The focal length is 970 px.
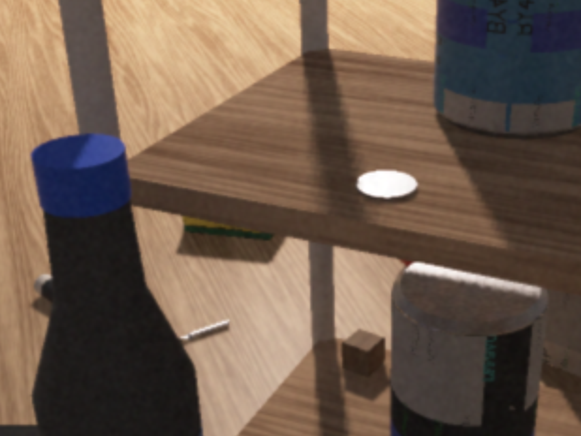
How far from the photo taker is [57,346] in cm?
34.3

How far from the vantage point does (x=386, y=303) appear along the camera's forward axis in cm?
67.4

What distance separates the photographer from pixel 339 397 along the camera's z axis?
0.56 meters

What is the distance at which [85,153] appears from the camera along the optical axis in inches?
12.77
